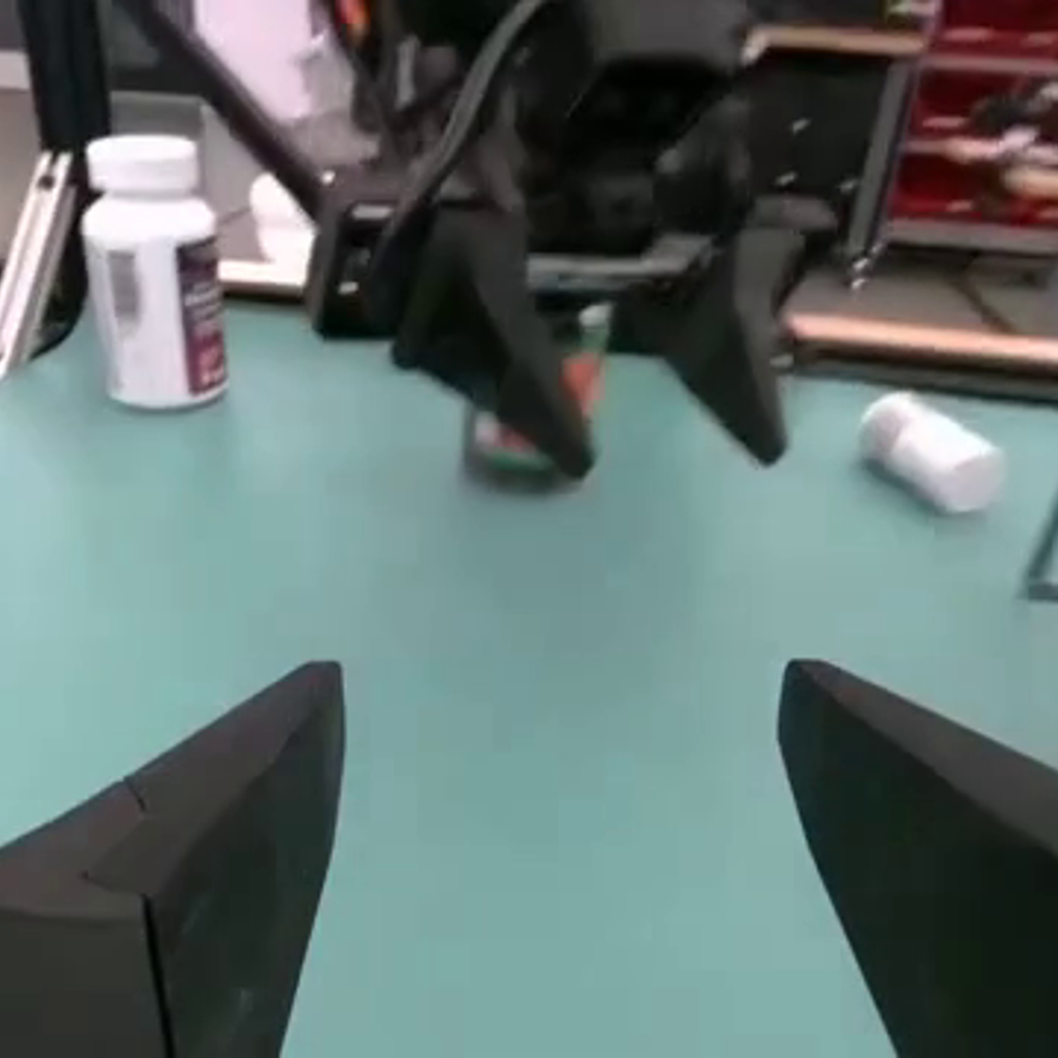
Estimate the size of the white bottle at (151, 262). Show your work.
Real size ≈ 13.1 cm
Opposite edges: (142, 137), (163, 407)
Size in the image = sqrt((163 - 142)^2 + (407 - 137)^2) = 271 px
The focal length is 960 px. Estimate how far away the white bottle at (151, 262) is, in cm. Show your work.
Distance = focal length * real size / size in the image = 960 * 13.1 / 271 = 46.4 cm
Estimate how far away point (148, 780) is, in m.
0.075
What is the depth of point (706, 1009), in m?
0.223
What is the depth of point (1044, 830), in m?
0.066
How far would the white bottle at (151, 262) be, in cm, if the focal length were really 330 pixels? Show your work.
Distance = focal length * real size / size in the image = 330 * 13.1 / 271 = 16.0 cm
